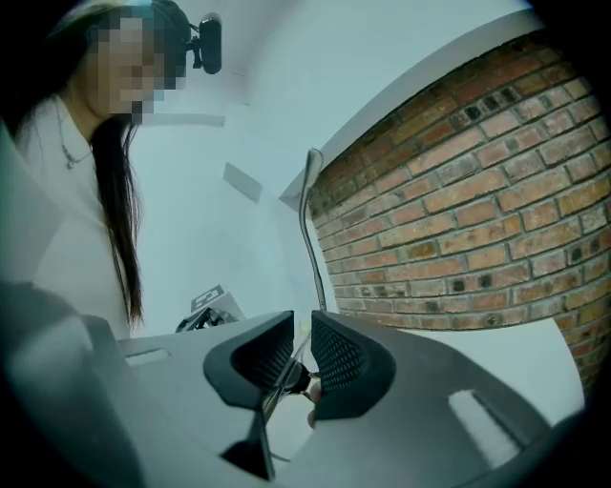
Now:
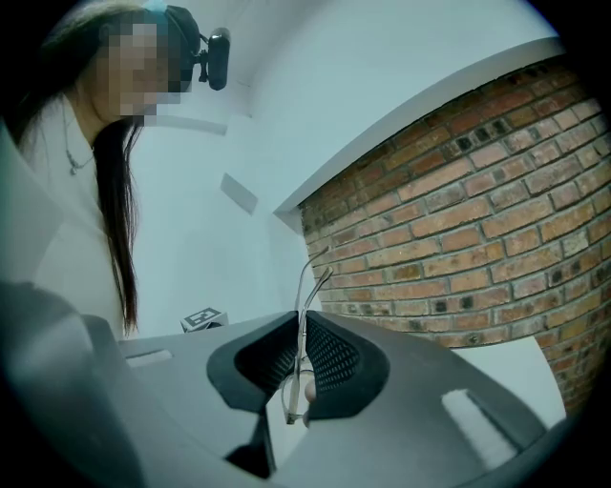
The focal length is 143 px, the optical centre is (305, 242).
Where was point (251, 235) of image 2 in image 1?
[258, 223]
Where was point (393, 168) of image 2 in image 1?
[401, 141]
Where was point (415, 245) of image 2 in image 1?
[430, 221]
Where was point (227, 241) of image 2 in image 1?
[234, 231]
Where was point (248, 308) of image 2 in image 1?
[260, 296]
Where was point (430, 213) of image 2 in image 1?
[443, 187]
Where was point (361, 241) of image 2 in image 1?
[372, 220]
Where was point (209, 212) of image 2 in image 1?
[214, 203]
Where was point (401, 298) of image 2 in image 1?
[417, 278]
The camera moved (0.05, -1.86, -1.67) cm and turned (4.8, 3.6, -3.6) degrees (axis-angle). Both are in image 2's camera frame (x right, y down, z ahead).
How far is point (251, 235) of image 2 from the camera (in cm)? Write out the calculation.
Match in image 1: (258, 223)
Lens distortion: small
Corrected for the turn = (258, 223) rotated by (-4.8, -3.6, 3.6) degrees = (249, 232)
Disparity in y = 232 - 235 = -3 px, too small to triangulate
Depth ≈ 64.4 cm
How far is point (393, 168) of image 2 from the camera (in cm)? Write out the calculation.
Match in image 1: (401, 141)
Lens distortion: too large to triangulate
Depth ≈ 39.9 cm
